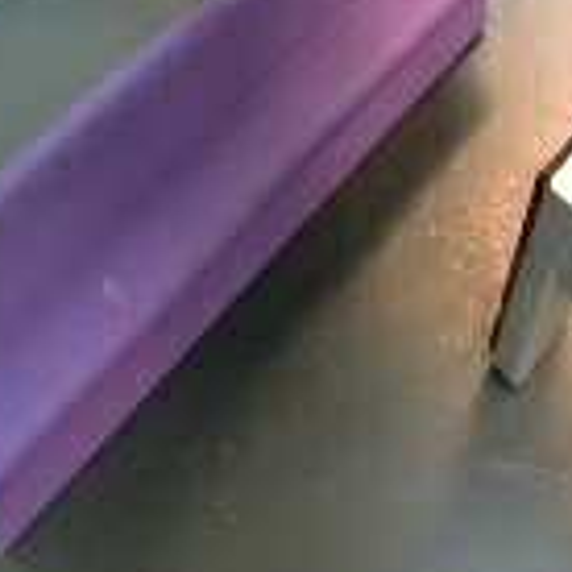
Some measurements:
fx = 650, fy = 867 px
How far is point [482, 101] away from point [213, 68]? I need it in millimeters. 75 mm or so.
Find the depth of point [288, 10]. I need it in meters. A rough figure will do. I'd estimate 0.13 m.
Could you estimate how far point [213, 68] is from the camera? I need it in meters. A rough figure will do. It's roughly 0.12 m from the lens.
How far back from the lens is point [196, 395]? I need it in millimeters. Point [196, 395] sits about 132 mm away.
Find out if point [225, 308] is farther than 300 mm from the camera no
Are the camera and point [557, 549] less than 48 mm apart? no
